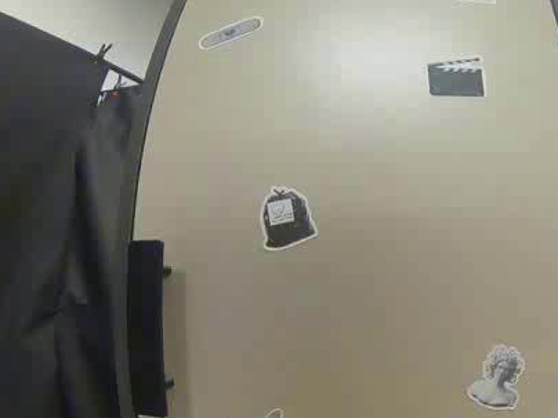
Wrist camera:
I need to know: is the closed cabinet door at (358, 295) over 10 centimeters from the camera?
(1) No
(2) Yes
(2)
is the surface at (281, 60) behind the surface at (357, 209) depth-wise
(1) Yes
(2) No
(1)
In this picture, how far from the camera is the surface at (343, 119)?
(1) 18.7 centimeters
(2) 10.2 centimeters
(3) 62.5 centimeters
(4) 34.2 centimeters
(4)
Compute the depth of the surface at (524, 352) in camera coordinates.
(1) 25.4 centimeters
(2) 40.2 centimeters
(1)
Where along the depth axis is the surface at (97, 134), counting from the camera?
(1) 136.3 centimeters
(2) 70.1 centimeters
(1)
